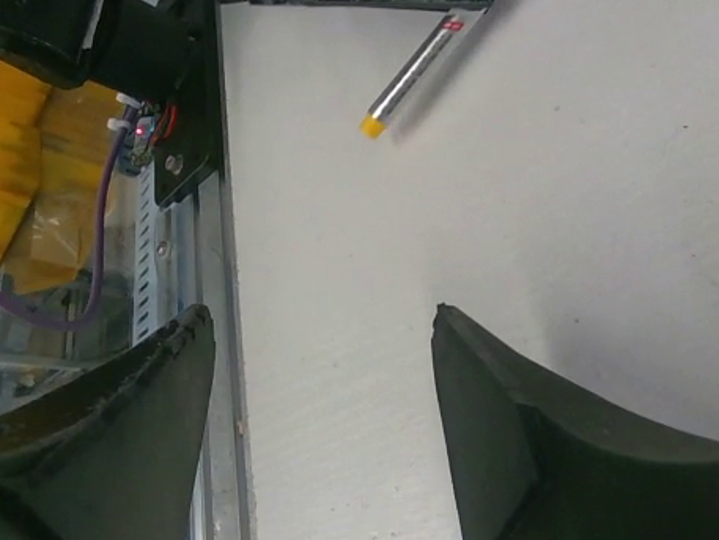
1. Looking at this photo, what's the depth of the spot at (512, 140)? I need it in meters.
0.216 meters.
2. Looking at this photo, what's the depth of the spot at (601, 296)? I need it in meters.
0.182 meters.
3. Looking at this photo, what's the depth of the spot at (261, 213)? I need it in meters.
0.320 meters.
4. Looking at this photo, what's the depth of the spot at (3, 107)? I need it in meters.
0.654 meters.
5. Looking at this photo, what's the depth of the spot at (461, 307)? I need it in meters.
0.217 meters.
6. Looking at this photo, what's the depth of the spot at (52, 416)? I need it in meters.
0.079 meters.
